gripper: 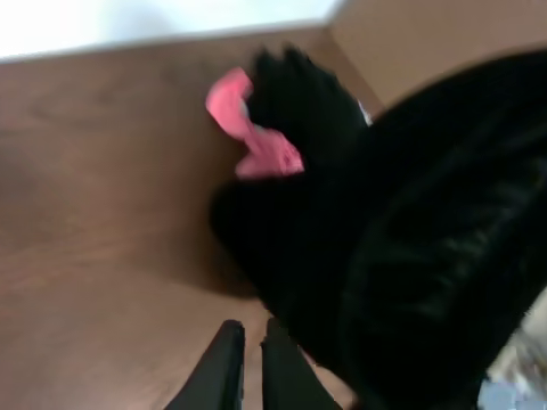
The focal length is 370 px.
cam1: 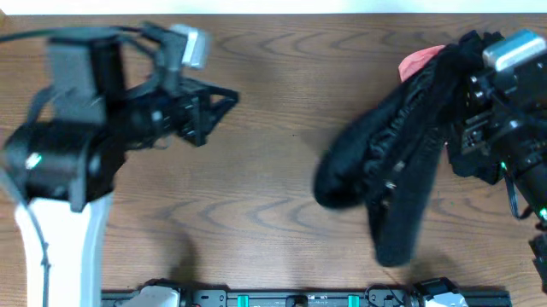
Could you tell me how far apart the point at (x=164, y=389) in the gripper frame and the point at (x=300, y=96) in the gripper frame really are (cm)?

Roughly 52.8 centimetres.

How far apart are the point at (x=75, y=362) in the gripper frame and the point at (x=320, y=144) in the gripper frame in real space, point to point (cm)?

Roughly 51.4 centimetres in a straight line.

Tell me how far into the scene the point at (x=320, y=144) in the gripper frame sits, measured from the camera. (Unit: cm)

69.0 centimetres or so.

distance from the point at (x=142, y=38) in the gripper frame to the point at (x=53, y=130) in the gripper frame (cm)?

It's about 27.2 centimetres.

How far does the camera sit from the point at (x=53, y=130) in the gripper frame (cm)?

It's 51.7 centimetres away.

